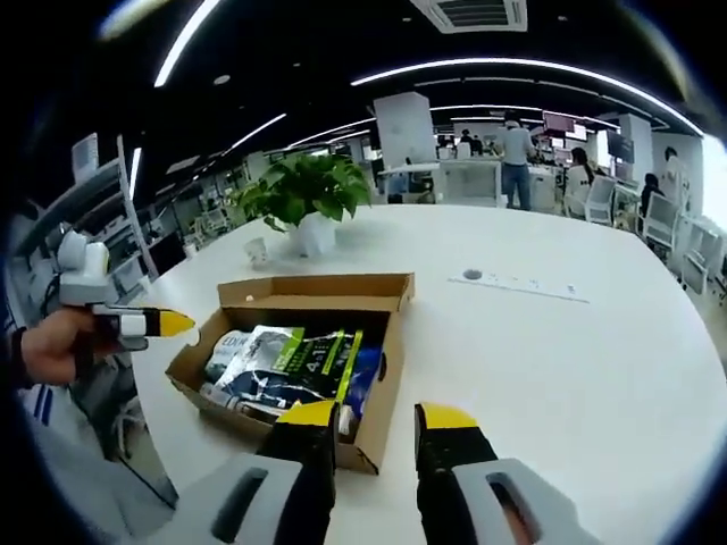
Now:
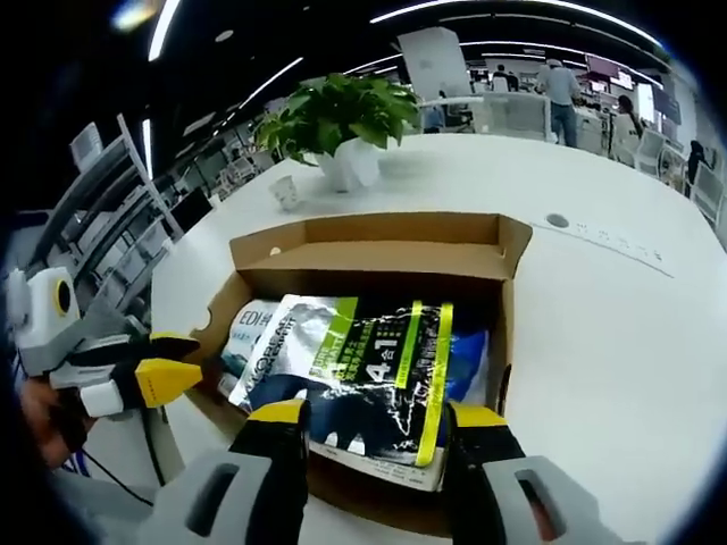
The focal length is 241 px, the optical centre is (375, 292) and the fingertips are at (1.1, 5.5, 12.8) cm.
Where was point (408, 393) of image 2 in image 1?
[329, 378]
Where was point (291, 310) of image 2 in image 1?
[260, 335]
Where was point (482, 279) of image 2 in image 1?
[377, 312]
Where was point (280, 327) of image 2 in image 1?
[252, 345]
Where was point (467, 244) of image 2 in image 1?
[385, 297]
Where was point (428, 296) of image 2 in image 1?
[348, 325]
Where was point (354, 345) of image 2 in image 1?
[300, 354]
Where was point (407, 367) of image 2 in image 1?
[330, 364]
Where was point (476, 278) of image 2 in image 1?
[374, 311]
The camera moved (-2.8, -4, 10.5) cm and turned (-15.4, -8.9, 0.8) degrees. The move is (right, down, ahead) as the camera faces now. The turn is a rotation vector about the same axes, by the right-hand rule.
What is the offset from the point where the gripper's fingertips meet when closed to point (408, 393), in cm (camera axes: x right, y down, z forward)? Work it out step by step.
Same point in image 1: (329, 378)
Lens distortion: small
With the camera's turn undone = (329, 378) rotated by (15.4, 8.9, -0.8) degrees = (369, 309)
Parallax in y = 309 - 393 = -84 px
Pixels from centre = 309 - 292 = 17 px
Depth = (focal length * move down - pixels from centre * move ahead) / parallax = (241 * (-4) - 17 * 10.5) / (-84) = (-964 - 178.5) / (-84) = -1142.5 / (-84) = 13.6 cm
Right of the camera: about 2.0 cm
Down from the camera: about 6.2 cm
From the fingertips = (right, down, depth) - fingertips = (2.0, 6.2, 13.6) - (1.1, 5.5, 12.8) = (0.9, 0.7, 0.8) cm
Between the fingers? maybe
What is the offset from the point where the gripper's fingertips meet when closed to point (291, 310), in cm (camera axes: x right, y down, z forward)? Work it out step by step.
Same point in image 1: (260, 335)
Lens distortion: too large to triangulate
Estimated depth: about 21.2 cm
Right of the camera: about -7.8 cm
Down from the camera: about 1.7 cm
From the fingertips = (right, down, depth) - fingertips = (-7.8, 1.7, 21.2) - (1.1, 5.5, 12.8) = (-8.9, -3.8, 8.4) cm
Between the fingers? no
